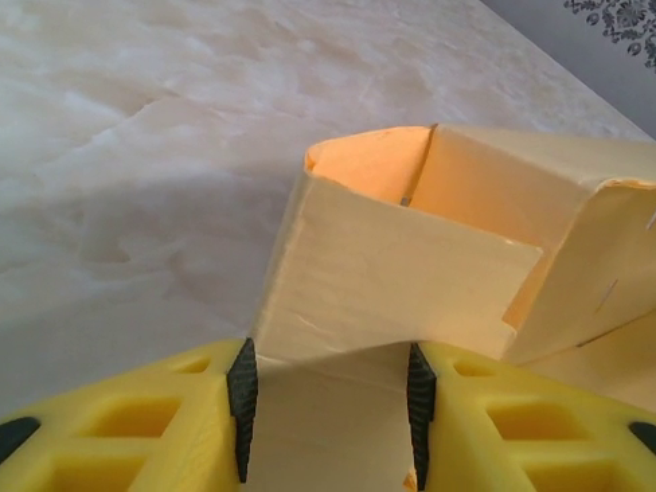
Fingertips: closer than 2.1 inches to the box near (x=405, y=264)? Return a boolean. True
